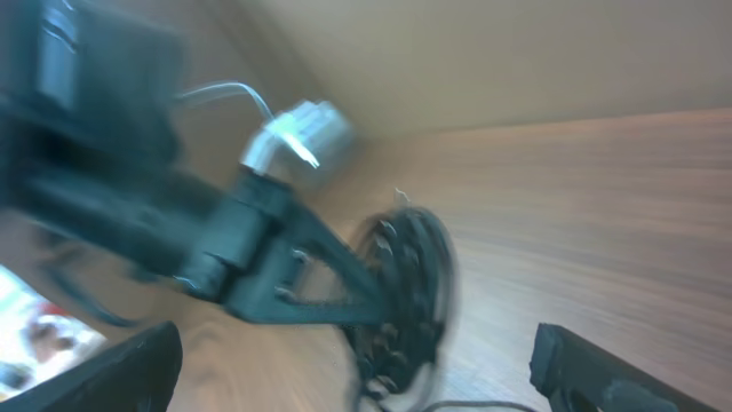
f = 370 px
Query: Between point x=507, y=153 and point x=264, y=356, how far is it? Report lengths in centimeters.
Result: approx 47.4 cm
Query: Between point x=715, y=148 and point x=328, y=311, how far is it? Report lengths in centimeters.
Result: approx 40.7 cm
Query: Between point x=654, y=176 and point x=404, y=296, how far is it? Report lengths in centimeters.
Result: approx 33.4 cm
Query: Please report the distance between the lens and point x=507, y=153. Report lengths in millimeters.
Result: The depth is 558 mm.
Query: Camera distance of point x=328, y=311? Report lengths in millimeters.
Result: Around 195 mm.
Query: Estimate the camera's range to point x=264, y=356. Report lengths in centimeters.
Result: I'd say 55.3 cm.
